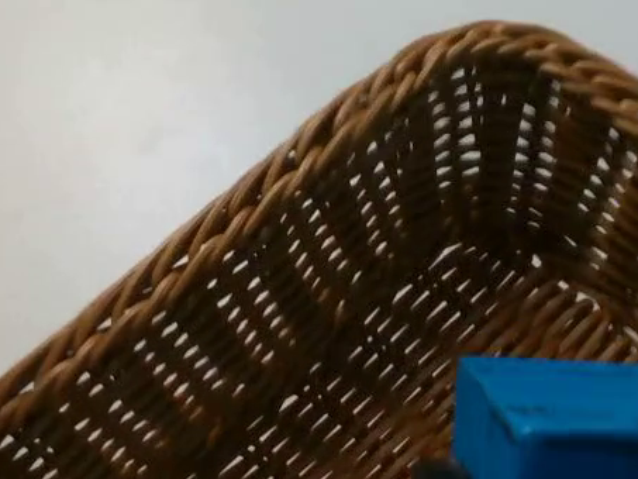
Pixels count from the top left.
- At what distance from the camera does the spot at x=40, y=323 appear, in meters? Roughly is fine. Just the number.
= 0.43
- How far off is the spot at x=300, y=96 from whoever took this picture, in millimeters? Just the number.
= 494
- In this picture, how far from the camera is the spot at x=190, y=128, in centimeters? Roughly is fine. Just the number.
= 49
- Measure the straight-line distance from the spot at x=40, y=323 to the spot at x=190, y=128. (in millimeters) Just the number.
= 137
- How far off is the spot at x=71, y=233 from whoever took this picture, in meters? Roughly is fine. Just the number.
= 0.46
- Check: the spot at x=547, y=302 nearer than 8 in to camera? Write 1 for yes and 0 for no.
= 0
